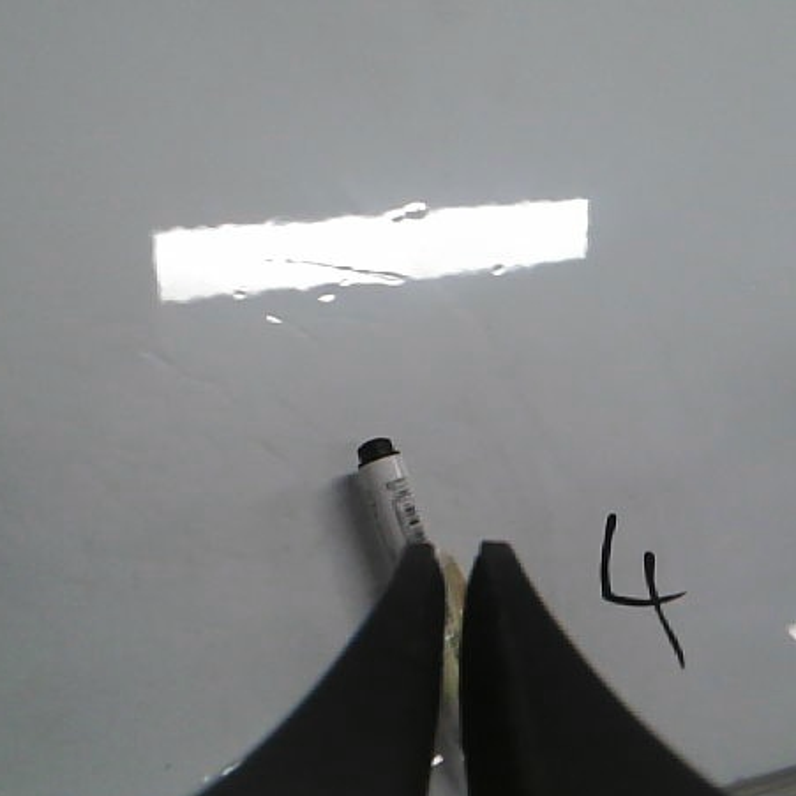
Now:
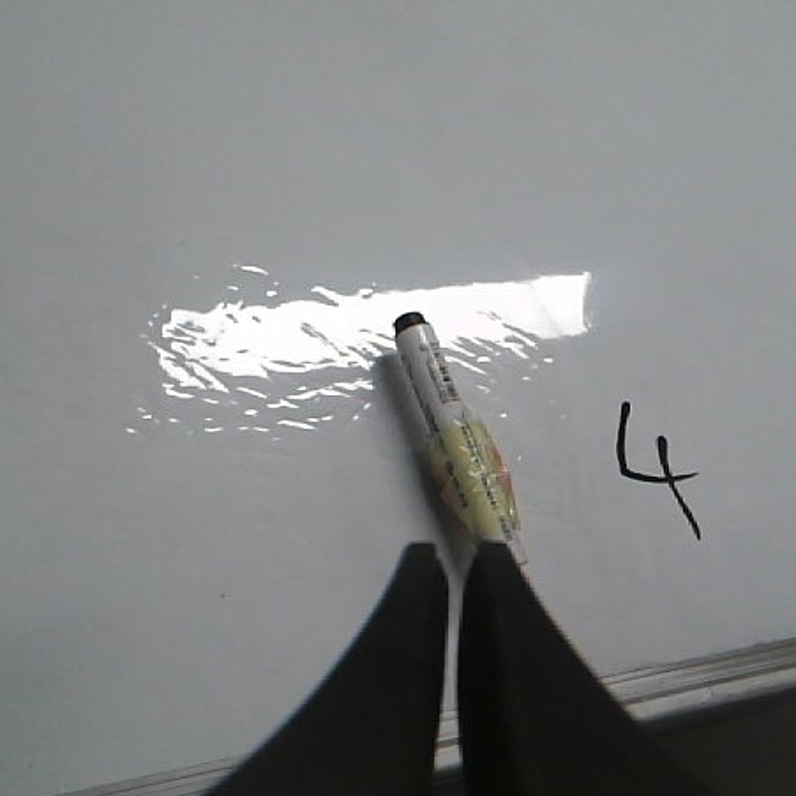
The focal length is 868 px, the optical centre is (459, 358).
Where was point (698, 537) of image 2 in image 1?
[682, 666]
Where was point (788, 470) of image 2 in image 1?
[782, 581]
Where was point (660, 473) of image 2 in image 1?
[646, 595]
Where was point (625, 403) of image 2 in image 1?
[611, 515]
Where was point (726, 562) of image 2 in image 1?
[710, 691]
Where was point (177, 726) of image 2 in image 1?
out of view
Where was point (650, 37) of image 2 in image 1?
[663, 71]
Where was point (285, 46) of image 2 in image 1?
[245, 101]
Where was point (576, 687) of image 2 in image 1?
on the gripper
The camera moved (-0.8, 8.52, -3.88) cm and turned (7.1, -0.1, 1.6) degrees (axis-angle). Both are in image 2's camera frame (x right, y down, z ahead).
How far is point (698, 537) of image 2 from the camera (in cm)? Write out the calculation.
Same point in image 1: (682, 666)
Lens distortion: small
With the camera's turn undone = (682, 666) rotated by (-7.1, 0.1, -1.6) degrees = (706, 787)
Shift in y = 787 - 537 = 250 px
Pixels from centre = 787 - 358 = 429 px
Depth = (focal length * move down - pixels from centre * move ahead) / shift = (868 * 8.52 - 429 * (-3.88)) / 250 = (7395.36 - (-1664.52)) / 250 = 9059.88 / 250 = 36.2 cm
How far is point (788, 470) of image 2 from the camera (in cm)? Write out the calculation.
Same point in image 1: (782, 581)
Lens distortion: small
With the camera's turn undone = (782, 581) rotated by (-7.1, 0.1, -1.6) degrees = (805, 691)
Shift in y = 691 - 470 = 221 px
Pixels from centre = 691 - 358 = 333 px
Depth = (focal length * move down - pixels from centre * move ahead) / shift = (868 * 8.52 - 333 * (-3.88)) / 221 = (7395.36 - (-1292.04)) / 221 = 8687.4 / 221 = 39.3 cm
